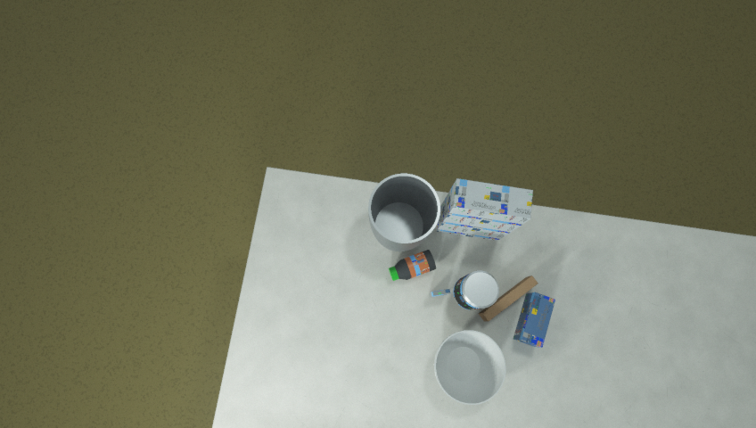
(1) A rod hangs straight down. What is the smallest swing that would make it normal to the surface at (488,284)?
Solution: about 0 degrees
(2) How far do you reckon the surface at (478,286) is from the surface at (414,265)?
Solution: about 14.5 centimetres
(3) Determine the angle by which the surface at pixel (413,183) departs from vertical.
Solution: about 1 degree
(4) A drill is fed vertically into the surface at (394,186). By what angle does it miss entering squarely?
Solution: about 88 degrees
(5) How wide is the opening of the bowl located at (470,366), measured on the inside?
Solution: about 13.5 centimetres
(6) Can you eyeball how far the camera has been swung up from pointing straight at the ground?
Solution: about 13 degrees
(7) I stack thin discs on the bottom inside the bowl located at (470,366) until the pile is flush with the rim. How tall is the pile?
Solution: about 6.9 centimetres
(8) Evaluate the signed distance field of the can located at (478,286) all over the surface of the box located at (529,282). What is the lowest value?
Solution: about 0.9 centimetres
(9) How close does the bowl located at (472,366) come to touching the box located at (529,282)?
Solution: about 3.4 centimetres
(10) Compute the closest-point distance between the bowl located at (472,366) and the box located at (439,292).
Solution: about 7.7 centimetres
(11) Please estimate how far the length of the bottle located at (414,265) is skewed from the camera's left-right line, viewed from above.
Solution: about 20 degrees
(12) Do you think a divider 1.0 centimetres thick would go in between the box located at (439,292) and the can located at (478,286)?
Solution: yes
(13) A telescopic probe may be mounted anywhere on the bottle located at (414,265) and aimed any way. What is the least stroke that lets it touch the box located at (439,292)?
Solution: about 4.3 centimetres
